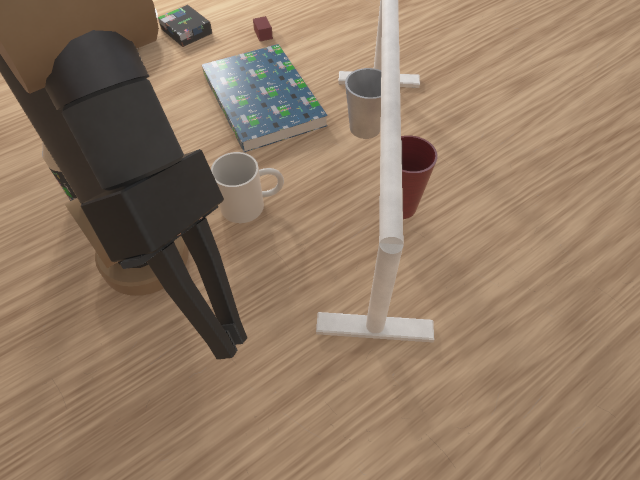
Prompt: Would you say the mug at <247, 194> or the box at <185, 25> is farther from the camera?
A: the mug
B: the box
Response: B

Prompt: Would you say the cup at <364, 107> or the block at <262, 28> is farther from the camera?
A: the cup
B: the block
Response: B

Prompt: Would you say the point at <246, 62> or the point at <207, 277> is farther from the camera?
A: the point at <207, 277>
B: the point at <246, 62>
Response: B

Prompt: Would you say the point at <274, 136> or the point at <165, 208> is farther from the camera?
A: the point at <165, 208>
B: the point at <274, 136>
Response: B

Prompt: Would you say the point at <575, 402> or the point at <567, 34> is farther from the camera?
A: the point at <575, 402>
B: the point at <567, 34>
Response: B

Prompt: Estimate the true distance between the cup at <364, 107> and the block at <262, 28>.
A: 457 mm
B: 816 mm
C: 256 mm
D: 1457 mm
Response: A

